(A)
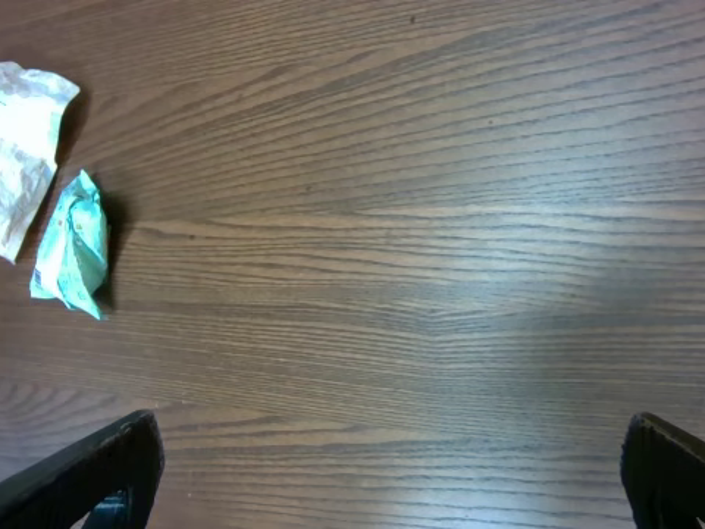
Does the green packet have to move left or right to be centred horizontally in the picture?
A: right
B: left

A: right

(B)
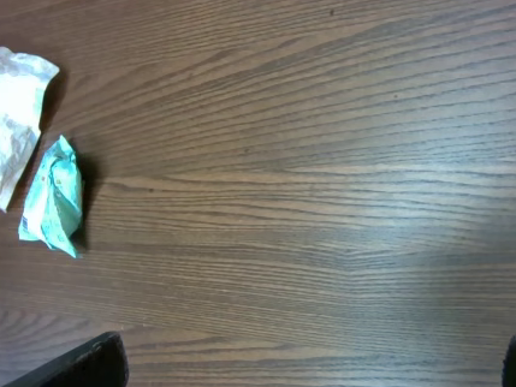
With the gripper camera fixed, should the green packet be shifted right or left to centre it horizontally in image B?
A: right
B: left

A: right

